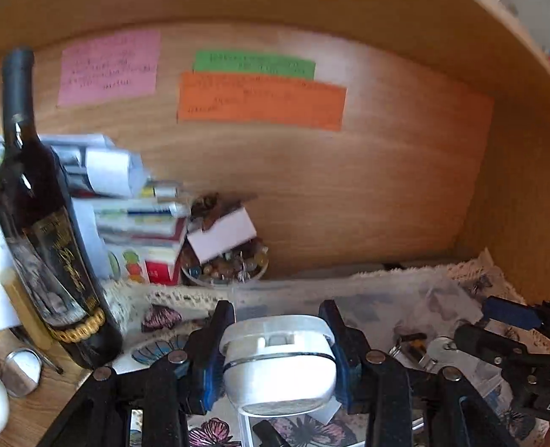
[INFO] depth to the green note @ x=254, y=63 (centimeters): 26.7
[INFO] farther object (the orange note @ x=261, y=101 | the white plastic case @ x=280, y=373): orange note
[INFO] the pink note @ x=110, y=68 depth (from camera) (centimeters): 23.0
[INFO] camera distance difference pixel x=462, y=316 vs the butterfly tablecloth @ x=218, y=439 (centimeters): 14.3
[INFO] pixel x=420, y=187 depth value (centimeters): 38.3
